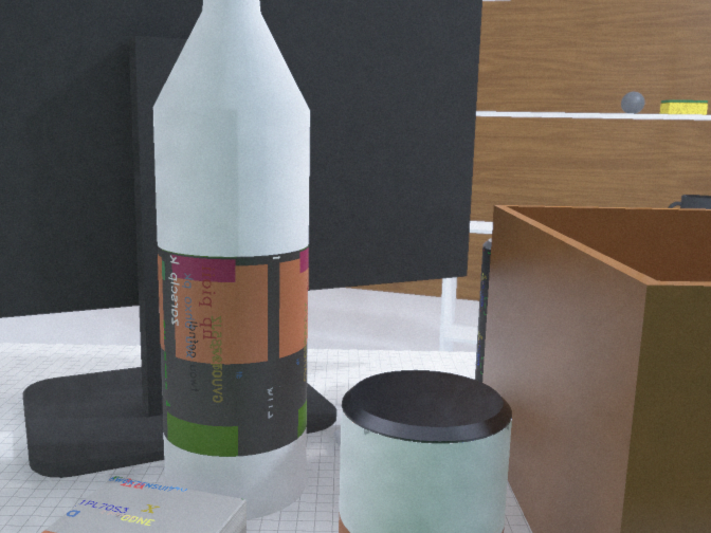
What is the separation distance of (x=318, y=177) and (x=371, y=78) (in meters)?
0.092

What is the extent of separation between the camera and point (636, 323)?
272 millimetres

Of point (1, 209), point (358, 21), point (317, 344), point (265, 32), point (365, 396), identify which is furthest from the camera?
point (317, 344)

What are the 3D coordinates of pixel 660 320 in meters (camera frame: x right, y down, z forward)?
(0.114, 0.020, 0.266)

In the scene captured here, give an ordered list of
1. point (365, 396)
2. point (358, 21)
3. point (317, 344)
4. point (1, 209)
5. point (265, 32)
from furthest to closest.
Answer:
point (317, 344), point (358, 21), point (1, 209), point (265, 32), point (365, 396)

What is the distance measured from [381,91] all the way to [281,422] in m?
0.301

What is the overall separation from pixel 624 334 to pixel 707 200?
5.047 ft

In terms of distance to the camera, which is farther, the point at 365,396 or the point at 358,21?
the point at 358,21

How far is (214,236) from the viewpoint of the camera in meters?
0.374

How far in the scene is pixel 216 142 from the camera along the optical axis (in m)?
0.365

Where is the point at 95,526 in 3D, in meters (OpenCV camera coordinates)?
(-0.128, 0.128, 0.348)

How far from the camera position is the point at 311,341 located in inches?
110.59

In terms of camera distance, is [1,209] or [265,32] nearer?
[265,32]

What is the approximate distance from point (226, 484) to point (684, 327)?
25.9cm

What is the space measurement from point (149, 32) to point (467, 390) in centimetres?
34.5

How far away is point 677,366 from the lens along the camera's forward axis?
270mm

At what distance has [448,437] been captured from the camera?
276 mm

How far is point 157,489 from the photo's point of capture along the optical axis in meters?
0.384

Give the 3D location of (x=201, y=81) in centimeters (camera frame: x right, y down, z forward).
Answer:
(-8.0, -9.6, 36.6)

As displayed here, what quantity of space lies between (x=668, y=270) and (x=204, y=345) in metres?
0.343

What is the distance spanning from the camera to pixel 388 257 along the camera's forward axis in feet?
2.033

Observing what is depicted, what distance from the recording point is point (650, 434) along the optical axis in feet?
0.902
